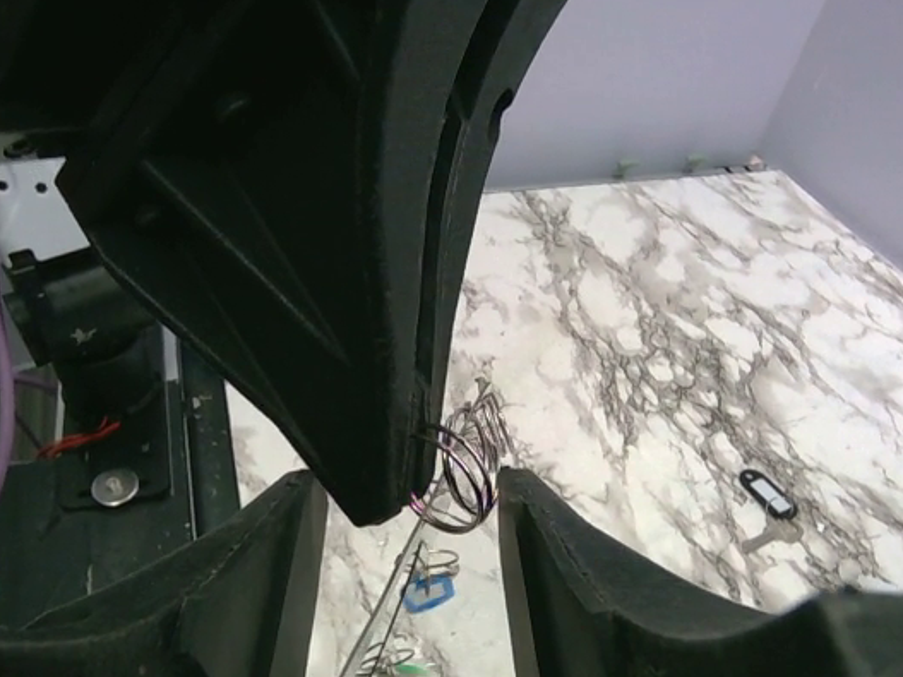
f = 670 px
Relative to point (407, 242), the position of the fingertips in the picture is lower.
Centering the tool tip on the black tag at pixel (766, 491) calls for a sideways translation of 10.0 inches to the right.
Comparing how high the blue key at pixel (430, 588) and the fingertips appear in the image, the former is lower.
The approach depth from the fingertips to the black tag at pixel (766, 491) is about 7.3 inches.
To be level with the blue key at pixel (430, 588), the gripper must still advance 4.0 inches.
